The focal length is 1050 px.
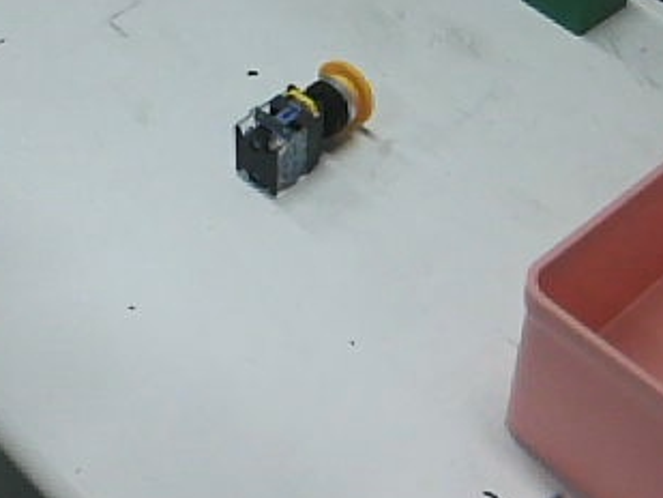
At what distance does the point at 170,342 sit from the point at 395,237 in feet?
0.432

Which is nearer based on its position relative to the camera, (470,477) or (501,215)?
(470,477)

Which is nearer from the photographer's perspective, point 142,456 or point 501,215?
point 142,456

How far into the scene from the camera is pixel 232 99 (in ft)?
1.986

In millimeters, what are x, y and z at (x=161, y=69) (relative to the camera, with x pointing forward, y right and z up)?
(617, -98, 103)

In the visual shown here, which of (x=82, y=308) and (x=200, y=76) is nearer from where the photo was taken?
(x=82, y=308)

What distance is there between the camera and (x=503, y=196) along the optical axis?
57.2 centimetres

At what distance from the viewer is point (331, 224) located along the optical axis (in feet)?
1.810

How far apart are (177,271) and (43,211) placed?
0.079 meters

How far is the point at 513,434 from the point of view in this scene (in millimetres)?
476

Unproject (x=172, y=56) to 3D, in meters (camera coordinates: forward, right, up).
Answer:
(0.624, -0.093, 0.111)

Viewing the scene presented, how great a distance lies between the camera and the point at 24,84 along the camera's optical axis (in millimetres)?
601

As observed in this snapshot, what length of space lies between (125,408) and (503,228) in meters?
0.218

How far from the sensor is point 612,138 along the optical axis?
60.2cm

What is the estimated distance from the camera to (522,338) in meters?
0.420

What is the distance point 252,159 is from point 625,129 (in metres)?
0.215

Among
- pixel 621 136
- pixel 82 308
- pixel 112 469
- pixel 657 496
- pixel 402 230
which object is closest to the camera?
pixel 657 496

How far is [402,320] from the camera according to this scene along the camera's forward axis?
0.515m

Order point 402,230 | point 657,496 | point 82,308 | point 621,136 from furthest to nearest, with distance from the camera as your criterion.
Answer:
point 621,136 → point 402,230 → point 82,308 → point 657,496

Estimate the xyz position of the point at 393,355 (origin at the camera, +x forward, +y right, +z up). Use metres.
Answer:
(0.502, 0.030, -0.051)

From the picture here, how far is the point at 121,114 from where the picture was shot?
591 mm

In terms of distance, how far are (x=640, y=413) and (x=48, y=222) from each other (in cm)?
30.7

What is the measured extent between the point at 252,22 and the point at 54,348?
0.256 m
